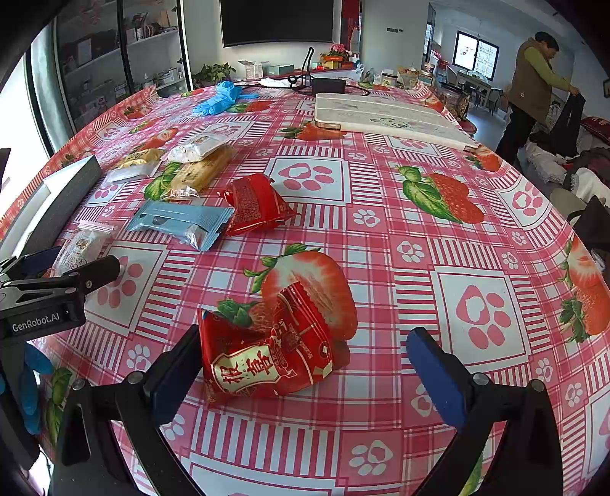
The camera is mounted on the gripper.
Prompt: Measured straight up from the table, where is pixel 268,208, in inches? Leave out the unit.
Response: 0.8

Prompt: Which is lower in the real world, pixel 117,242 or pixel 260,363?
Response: pixel 117,242

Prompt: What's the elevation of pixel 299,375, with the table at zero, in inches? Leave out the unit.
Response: 0.6

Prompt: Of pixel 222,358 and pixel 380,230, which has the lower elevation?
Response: pixel 380,230

